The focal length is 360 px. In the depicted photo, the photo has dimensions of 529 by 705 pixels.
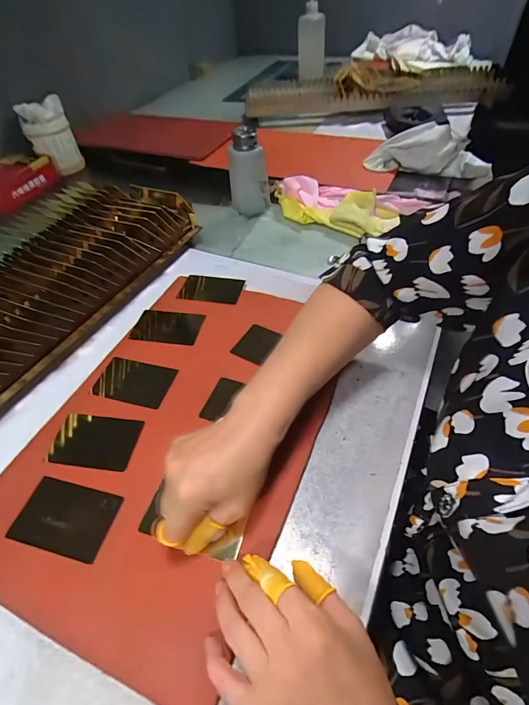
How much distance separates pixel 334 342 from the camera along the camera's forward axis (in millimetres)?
301

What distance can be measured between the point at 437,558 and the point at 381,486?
0.251 feet

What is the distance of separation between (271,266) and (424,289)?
28.4 cm

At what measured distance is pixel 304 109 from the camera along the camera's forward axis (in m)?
0.801

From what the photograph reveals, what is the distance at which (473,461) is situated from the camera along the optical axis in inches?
8.10

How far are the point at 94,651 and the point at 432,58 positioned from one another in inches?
54.13

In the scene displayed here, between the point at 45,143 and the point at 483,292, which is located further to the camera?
the point at 45,143

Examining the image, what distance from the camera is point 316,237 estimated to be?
22.57 inches

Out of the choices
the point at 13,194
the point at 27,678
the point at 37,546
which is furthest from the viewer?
the point at 13,194

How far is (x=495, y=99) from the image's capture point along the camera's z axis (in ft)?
2.494

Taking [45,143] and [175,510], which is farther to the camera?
[45,143]

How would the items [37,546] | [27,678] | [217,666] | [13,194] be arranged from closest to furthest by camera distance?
[217,666] < [27,678] < [37,546] < [13,194]

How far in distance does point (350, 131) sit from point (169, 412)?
29.05 inches

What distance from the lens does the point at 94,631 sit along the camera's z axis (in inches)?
9.98

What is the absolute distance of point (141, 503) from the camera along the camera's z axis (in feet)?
1.009

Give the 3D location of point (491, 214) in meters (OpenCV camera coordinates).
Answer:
(0.149, -0.090, 0.235)

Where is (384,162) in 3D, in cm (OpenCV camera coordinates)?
(21.1, -33.4, 63.1)

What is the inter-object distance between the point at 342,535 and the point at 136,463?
0.628ft

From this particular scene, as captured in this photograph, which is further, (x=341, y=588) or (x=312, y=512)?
(x=312, y=512)

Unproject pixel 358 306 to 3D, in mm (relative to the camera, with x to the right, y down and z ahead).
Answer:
(79, -39, 302)

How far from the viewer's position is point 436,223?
0.892 feet

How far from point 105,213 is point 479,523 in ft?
1.736

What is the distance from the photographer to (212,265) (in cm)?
54.3
